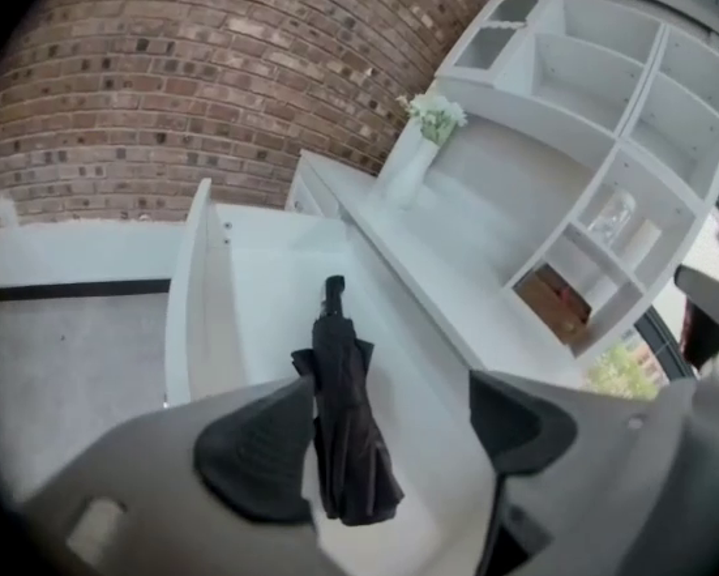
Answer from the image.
Farther one, the point at 505,306 or the point at 466,128? -> The point at 466,128 is further away.
Which of the point at 527,190 or the point at 214,240 is the shorter distance from the camera? -> The point at 214,240 is closest.
Report the depth value at the point at 521,187. In centimeters, please. -> About 56.3 cm.
